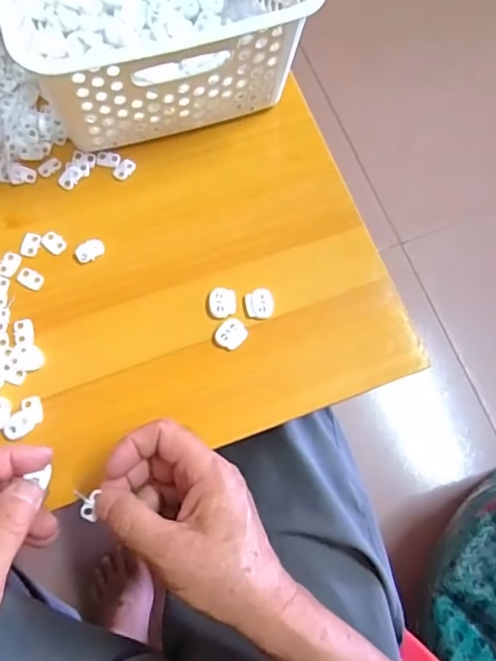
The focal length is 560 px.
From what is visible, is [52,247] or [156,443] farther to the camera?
[52,247]

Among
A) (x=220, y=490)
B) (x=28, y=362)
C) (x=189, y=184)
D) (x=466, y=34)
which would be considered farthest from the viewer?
(x=466, y=34)

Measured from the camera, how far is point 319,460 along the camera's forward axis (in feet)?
1.557

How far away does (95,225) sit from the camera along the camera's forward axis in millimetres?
427

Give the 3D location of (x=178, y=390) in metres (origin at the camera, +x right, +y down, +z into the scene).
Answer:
(-0.050, 0.043, 0.401)

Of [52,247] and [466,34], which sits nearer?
[52,247]

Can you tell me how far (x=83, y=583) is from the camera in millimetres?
800

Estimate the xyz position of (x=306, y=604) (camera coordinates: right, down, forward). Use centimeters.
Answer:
(3.3, 15.5, 31.6)

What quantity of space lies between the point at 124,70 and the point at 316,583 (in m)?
0.397

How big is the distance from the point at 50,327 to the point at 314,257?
0.204m

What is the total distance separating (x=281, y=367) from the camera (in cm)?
40.5

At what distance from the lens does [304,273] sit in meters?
0.426

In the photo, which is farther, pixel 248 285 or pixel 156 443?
pixel 248 285

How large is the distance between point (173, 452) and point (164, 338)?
103 millimetres

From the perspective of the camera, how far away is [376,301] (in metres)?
0.423

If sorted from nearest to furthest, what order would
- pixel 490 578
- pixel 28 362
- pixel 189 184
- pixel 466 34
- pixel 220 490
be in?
pixel 220 490
pixel 28 362
pixel 189 184
pixel 490 578
pixel 466 34

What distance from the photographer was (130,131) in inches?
16.67

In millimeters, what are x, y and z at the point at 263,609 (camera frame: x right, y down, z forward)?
(8, 150, 300)

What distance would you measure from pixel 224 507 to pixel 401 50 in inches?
53.47

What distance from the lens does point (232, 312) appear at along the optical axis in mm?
414

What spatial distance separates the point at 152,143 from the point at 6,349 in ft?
0.658

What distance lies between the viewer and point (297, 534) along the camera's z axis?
0.447 metres

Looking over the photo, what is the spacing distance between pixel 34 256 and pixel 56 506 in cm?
18.4
